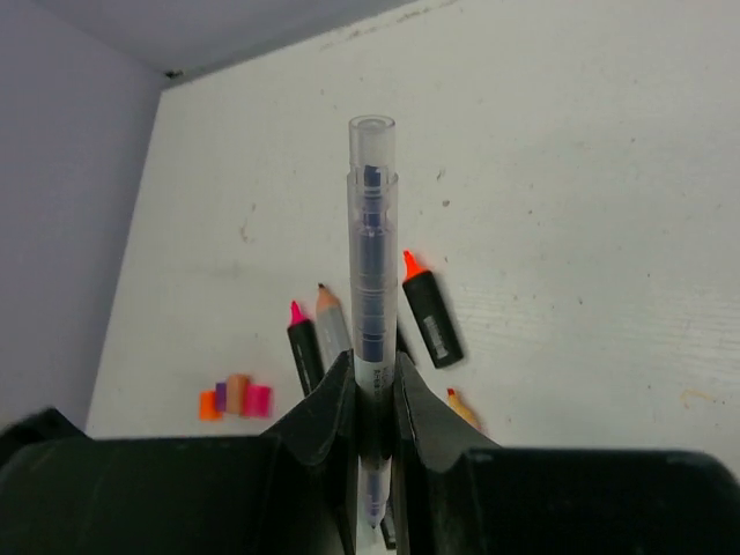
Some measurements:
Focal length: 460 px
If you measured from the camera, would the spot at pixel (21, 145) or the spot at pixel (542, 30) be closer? spot at pixel (542, 30)
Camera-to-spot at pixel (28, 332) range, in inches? 25.7
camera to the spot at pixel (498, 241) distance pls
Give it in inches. 13.4
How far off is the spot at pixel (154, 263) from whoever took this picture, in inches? 25.6
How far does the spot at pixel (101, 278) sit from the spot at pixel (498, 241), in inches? 26.0
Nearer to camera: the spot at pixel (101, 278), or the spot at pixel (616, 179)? spot at pixel (616, 179)
